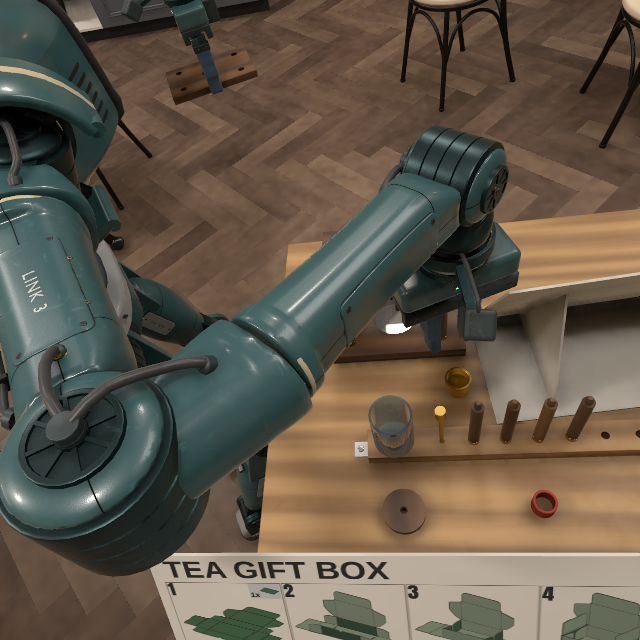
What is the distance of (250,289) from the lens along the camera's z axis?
2003 mm

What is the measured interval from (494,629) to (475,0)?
232.7 centimetres

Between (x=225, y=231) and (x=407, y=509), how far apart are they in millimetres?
1714

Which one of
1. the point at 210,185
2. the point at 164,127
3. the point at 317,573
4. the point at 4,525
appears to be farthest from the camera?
the point at 164,127

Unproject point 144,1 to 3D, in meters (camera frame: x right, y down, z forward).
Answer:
(-0.266, -0.482, 0.793)

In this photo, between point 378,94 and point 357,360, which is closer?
point 357,360

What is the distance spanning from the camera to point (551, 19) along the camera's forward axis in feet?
8.962

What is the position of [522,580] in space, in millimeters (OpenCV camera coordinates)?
(152, 196, 394)

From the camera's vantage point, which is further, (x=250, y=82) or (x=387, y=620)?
(x=250, y=82)

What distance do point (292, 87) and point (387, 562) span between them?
110.00 inches

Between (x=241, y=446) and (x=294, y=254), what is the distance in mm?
817

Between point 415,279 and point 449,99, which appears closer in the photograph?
point 415,279

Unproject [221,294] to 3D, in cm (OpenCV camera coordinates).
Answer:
(-37.9, -9.8, 201.5)

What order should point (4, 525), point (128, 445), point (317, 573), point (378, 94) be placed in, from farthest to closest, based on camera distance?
point (378, 94) > point (4, 525) > point (317, 573) > point (128, 445)

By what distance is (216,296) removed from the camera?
6.605 ft

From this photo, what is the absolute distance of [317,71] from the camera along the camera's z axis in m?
2.847

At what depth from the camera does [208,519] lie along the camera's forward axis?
1511mm

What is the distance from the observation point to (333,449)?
803 millimetres

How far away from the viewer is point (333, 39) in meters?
3.021

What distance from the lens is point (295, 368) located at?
28.1cm

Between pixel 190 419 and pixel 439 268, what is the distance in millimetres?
249

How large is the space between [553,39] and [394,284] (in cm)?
289.5

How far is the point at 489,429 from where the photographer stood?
0.755 metres
